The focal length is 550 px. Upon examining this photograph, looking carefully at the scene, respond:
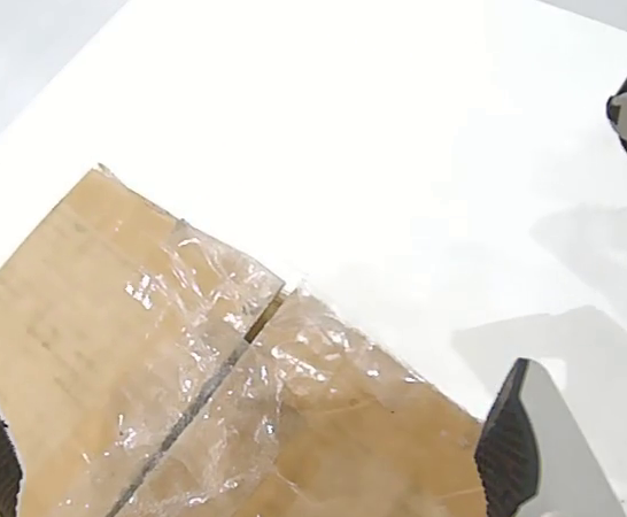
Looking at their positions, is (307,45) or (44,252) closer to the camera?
(44,252)

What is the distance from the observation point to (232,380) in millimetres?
183

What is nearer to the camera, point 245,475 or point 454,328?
point 245,475

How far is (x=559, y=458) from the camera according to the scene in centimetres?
9.4

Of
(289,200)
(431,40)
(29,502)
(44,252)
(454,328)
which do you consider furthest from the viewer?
(431,40)

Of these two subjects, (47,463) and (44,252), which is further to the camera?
(44,252)

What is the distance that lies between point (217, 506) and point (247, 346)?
55 millimetres

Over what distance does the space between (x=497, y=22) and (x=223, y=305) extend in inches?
14.84

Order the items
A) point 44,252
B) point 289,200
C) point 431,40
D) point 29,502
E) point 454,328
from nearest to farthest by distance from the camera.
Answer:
1. point 29,502
2. point 44,252
3. point 454,328
4. point 289,200
5. point 431,40

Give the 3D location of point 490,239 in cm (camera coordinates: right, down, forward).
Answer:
(11.2, -1.1, 38.2)

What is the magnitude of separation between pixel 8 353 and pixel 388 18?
407mm

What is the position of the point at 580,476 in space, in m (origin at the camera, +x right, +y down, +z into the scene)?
(0.042, 0.035, 0.092)

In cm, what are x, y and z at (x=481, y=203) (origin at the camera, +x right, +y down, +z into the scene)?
(10.9, -3.5, 39.5)

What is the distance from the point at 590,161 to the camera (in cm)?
39.9

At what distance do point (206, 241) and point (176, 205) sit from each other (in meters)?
0.23

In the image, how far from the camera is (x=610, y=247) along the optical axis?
0.37m

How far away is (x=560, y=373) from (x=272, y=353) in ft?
0.72

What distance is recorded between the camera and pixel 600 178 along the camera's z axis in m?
0.39

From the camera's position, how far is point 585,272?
0.36 meters

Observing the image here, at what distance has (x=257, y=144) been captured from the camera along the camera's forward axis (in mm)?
443

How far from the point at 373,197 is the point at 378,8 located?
7.21 inches

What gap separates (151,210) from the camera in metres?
0.22

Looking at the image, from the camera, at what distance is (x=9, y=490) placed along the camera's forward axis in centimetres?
9.2
